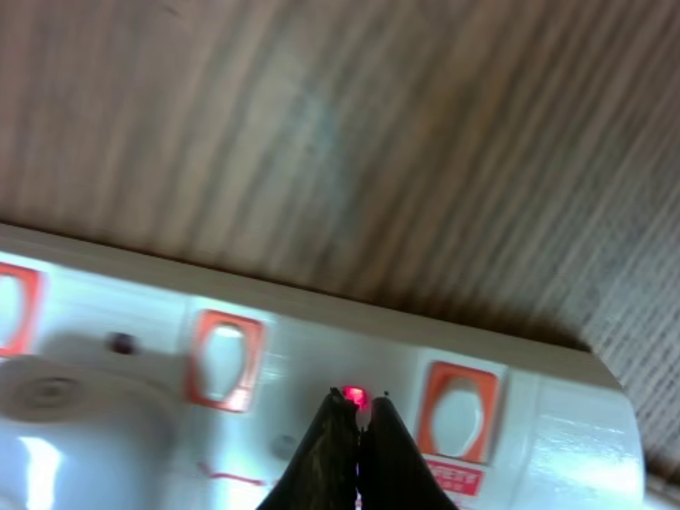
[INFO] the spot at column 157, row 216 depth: 12.5 cm
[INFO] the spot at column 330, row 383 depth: 10.5 cm
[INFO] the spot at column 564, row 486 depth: 10.2 cm
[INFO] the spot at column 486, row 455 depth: 10.0 cm
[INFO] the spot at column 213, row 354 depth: 10.7 cm
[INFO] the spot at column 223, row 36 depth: 10.9 cm
